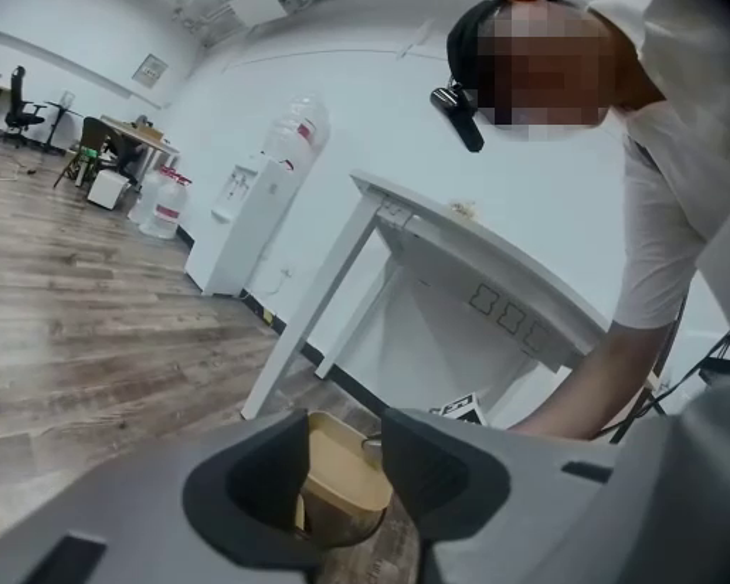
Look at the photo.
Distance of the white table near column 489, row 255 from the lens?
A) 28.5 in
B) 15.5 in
B) 15.5 in
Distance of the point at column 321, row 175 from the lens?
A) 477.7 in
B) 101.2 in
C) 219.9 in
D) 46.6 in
D) 46.6 in
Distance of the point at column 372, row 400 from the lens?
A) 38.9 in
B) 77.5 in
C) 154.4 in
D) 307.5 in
A) 38.9 in
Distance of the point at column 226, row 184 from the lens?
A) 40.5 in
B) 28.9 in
A) 40.5 in
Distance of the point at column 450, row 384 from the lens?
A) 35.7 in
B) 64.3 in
A) 35.7 in
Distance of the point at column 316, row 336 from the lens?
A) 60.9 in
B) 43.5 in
B) 43.5 in
